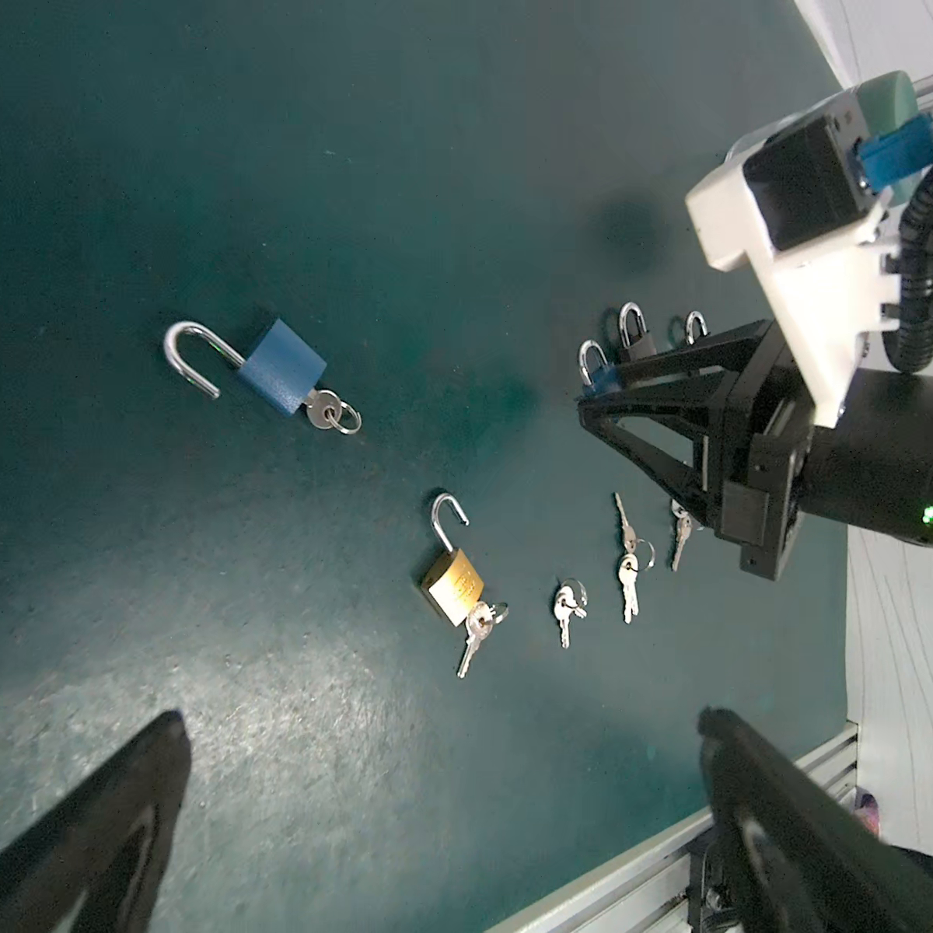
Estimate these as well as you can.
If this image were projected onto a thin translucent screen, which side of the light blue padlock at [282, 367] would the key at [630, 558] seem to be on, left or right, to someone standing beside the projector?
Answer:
right
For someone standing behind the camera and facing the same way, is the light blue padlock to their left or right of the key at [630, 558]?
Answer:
left
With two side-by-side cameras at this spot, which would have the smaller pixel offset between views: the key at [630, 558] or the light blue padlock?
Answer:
the key
